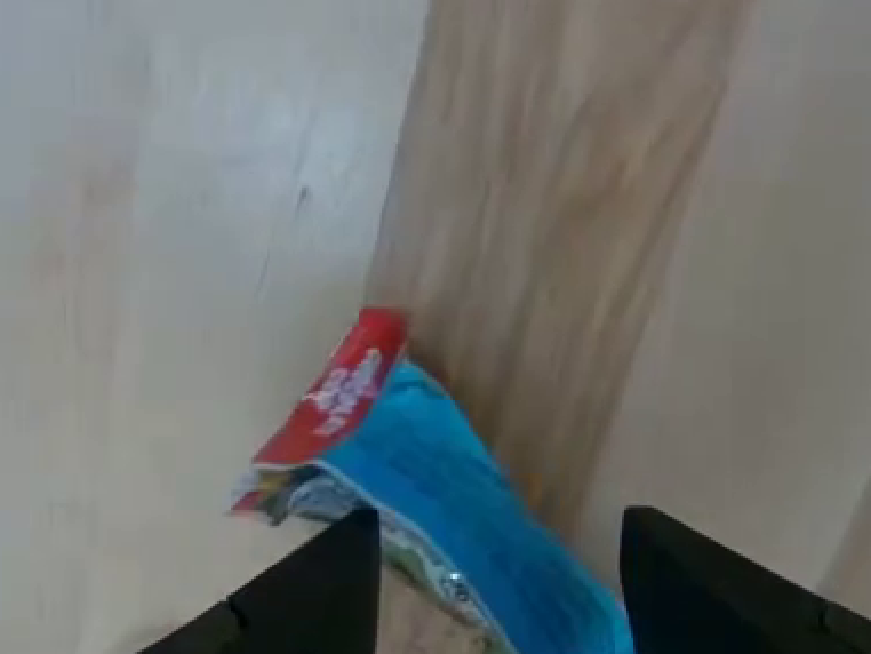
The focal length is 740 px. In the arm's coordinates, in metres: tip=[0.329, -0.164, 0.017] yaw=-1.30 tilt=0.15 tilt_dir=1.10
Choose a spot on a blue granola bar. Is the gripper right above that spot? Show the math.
Blue granola bar: pixel (488, 568)
Going straight down, the gripper lands at: (507, 521)
Offset right in the picture ≈ -0.003 m
Offset up in the picture ≈ -0.006 m
Picture right, in the arm's axes = (cos(yaw), sin(yaw)) = (cos(-1.30), sin(-1.30)) = (0.267, -0.964)
Picture up, in the arm's axes = (-sin(yaw), cos(yaw)) = (0.964, 0.267)
Move = offset right × picture right + offset up × picture up = -0.003 × (0.267, -0.964) + (-0.006) × (0.964, 0.267) = (-0.007, 0.001) m
Goal = tip + move = (0.329, -0.164) + (-0.007, 0.001) = (0.322, -0.163) m
Distance to move = √((-0.007)² + 0.001²) = 0.007 m
Lined up (within 0.02 m)? 0.007 < 0.02, so yes
